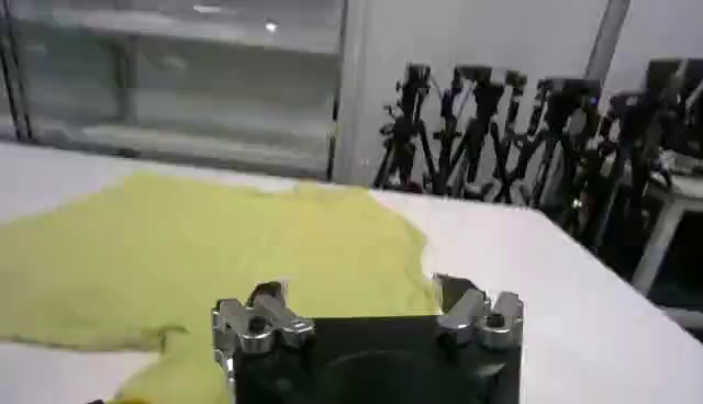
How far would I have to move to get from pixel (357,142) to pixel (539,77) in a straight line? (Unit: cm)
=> approx. 87.2 centimetres
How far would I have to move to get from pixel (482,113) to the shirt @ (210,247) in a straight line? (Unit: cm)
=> approx. 113.0 centimetres
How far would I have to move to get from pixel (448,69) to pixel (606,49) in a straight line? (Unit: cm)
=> approx. 67.7 centimetres
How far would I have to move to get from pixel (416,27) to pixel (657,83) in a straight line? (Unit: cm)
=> approx. 105.7 centimetres
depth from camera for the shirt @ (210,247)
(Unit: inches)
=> approx. 17.6 inches
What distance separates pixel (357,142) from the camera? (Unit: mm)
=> approx. 1669 millimetres
